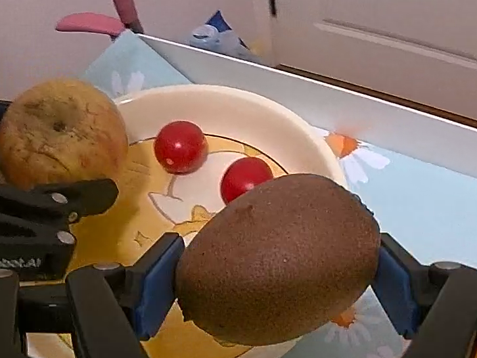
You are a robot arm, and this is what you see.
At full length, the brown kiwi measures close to 5.6 centimeters.
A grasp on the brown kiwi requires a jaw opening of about 4.0 centimeters.
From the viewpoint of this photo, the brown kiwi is 11.6 centimeters away.
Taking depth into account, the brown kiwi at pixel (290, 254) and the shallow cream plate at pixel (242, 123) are 19.7 centimeters apart.
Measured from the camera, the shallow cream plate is 30.9 centimeters away.
